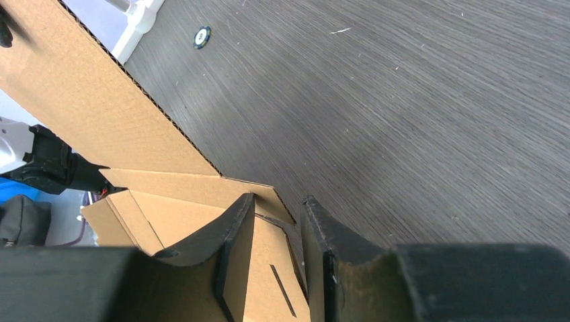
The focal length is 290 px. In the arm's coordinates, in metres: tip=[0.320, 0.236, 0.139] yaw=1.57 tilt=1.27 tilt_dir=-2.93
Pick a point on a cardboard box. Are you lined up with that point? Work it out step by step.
Cardboard box: pixel (68, 83)
Where the gripper would land if it went straight down: (275, 199)
Offset right in the picture ~ -0.089 m
Offset up in the picture ~ 0.063 m
Picture right, in the arm's axes = (cos(yaw), sin(yaw)) = (cos(1.57), sin(1.57)) = (0.001, 1.000)
Picture up, in the arm's axes = (-sin(yaw), cos(yaw)) = (-1.000, 0.001)
Move = offset right * picture right + offset up * picture up = -0.089 * (0.001, 1.000) + 0.063 * (-1.000, 0.001) = (-0.063, -0.089) m
Goal = tip + move = (0.320, 0.236) + (-0.063, -0.089) = (0.257, 0.147) m
Length of the move = sqrt((-0.063)**2 + (-0.089)**2) = 0.109 m
Lined up (within 0.02 m)? 0.109 >= 0.02, so no
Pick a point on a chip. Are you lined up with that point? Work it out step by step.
Chip: pixel (202, 35)
Where the gripper would land if it went straight down: (275, 199)
Offset right in the picture ~ -0.226 m
Offset up in the picture ~ 0.317 m
Picture right, in the arm's axes = (cos(yaw), sin(yaw)) = (cos(1.57), sin(1.57)) = (0.001, 1.000)
Picture up, in the arm's axes = (-sin(yaw), cos(yaw)) = (-1.000, 0.001)
Move = offset right * picture right + offset up * picture up = -0.226 * (0.001, 1.000) + 0.317 * (-1.000, 0.001) = (-0.317, -0.226) m
Goal = tip + move = (0.320, 0.236) + (-0.317, -0.226) = (0.003, 0.010) m
Length of the move = sqrt((-0.317)**2 + (-0.226)**2) = 0.389 m
Lined up (within 0.02 m)? 0.389 >= 0.02, so no
